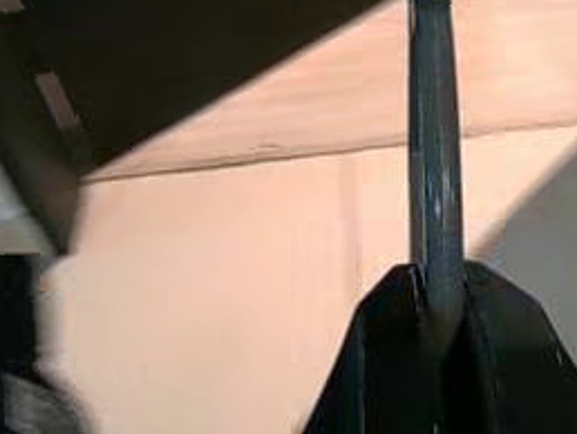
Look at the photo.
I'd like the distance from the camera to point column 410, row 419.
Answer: 7.4 cm from the camera.
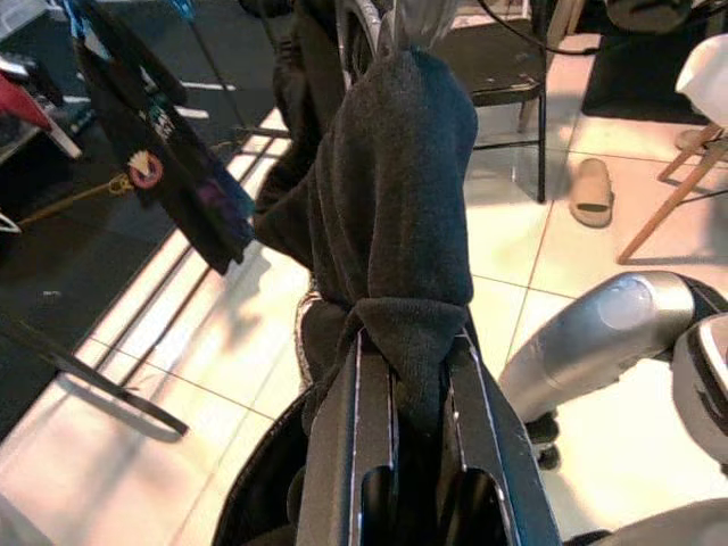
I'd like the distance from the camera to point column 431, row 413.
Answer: 7.5 cm from the camera.
